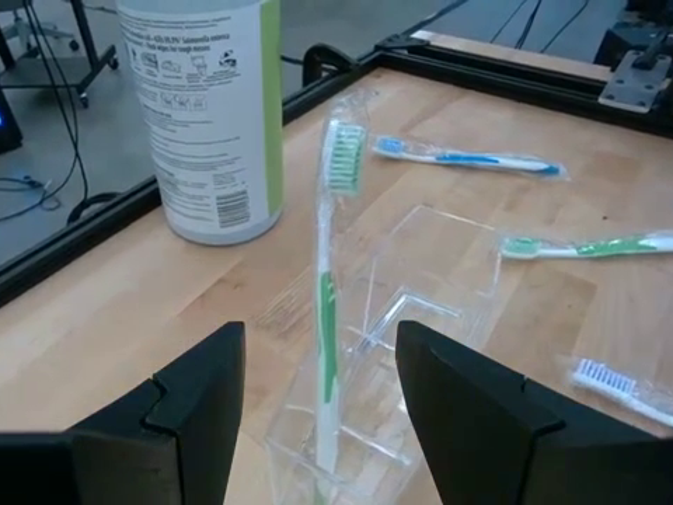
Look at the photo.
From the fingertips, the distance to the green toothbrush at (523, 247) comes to 324 millimetres.
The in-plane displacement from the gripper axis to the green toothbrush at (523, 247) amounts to 191 millimetres right and 64 millimetres down.
